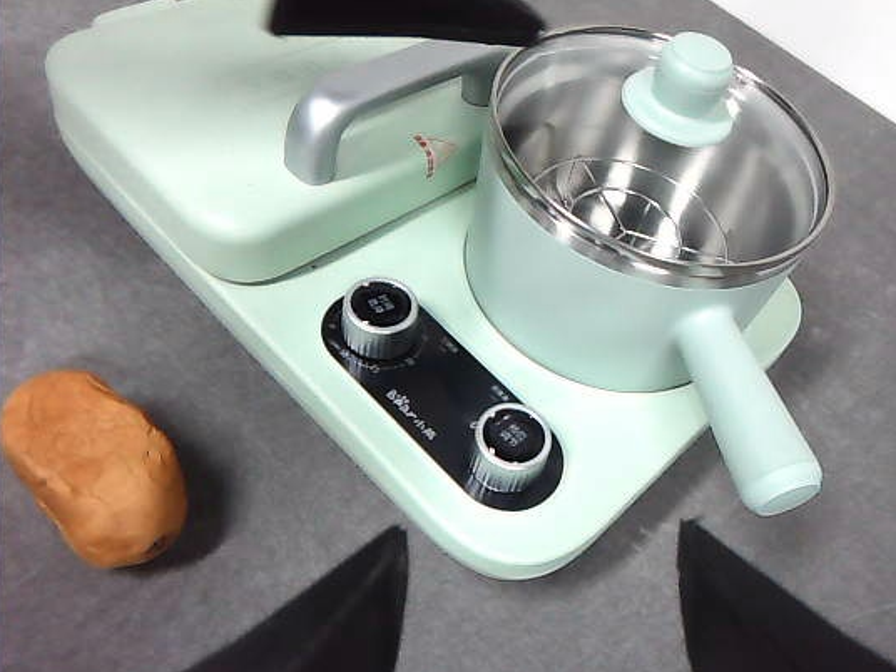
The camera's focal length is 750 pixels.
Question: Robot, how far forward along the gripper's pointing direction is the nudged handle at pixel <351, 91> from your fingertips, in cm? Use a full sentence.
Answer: For the fingertips to be even with the nudged handle at pixel <351, 91>, the arm must advance 25.5 cm.

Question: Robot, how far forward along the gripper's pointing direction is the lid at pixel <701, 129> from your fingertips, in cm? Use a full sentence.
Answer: For the fingertips to be even with the lid at pixel <701, 129>, the arm must advance 22.2 cm.

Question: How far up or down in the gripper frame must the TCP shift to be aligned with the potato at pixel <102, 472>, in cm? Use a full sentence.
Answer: The up/down move of the end effector in its own frame that lines it up with the potato at pixel <102, 472> is 7.3 cm down.

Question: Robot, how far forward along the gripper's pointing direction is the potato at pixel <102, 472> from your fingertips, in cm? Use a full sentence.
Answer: For the fingertips to be even with the potato at pixel <102, 472>, the arm must advance 15.9 cm.

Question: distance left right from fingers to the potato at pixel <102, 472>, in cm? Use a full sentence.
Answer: Centering the tool tip on the potato at pixel <102, 472> calls for a sideways translation of 17.3 cm left.

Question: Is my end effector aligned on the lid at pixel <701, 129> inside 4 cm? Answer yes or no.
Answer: no

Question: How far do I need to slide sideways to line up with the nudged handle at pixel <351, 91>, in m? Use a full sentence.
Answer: Measured sideways from the fingers, the position of the nudged handle at pixel <351, 91> is 0.085 m left.

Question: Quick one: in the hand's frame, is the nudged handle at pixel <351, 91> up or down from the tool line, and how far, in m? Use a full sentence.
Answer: The up/down move of the end effector in its own frame that lines it up with the nudged handle at pixel <351, 91> is 0.066 m up.

